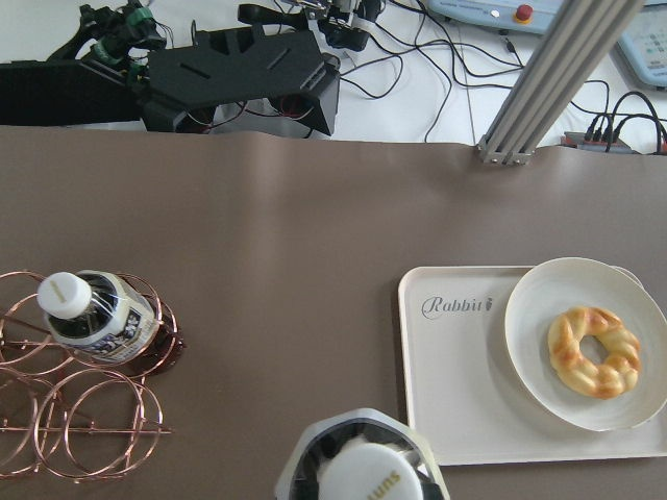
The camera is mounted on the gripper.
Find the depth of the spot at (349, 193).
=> 645 mm from the camera.
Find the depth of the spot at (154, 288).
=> 570 mm from the camera.
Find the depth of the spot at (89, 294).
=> 349 mm from the camera.
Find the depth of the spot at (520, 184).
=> 670 mm from the camera.
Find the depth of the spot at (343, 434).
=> 189 mm from the camera.
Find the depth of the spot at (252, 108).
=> 782 mm from the camera.
